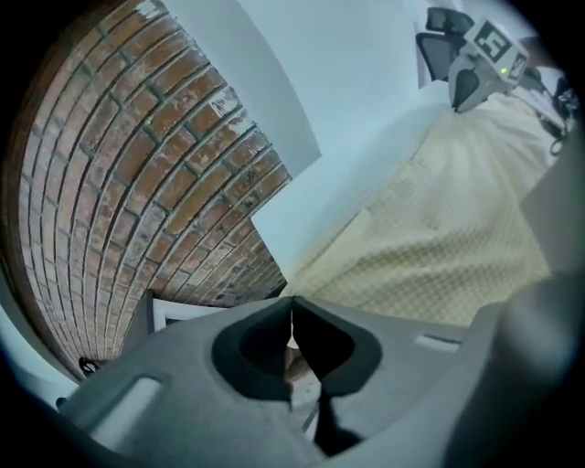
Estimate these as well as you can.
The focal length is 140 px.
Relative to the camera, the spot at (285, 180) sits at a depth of 41.6 cm.
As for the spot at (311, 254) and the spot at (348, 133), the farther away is the spot at (348, 133).
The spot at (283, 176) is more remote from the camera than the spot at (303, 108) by 26.5 cm.
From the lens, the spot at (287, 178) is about 41.7 cm away.
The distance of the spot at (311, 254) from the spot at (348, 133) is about 21.2 cm.
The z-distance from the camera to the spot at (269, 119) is 22.1 cm.
